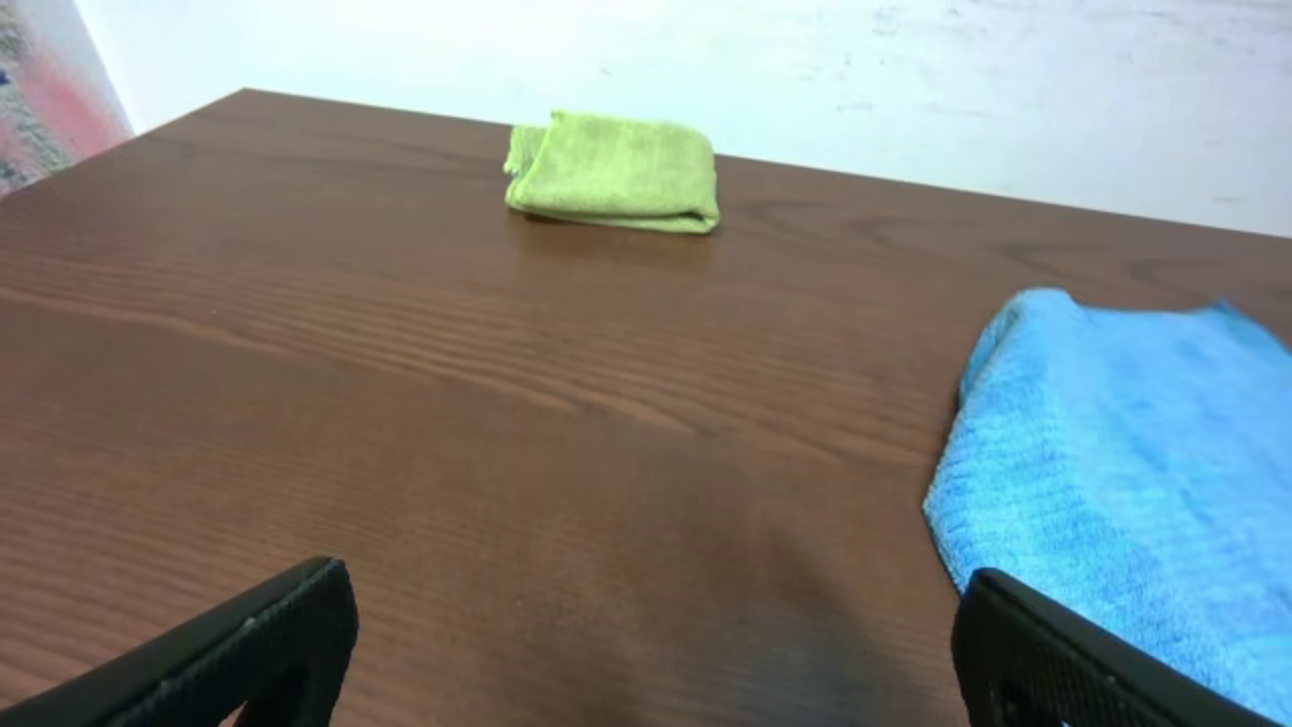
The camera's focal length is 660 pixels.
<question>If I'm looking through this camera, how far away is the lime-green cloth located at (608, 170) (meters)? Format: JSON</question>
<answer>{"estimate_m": 0.473}</answer>
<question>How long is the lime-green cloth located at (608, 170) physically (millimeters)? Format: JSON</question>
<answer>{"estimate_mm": 157}</answer>
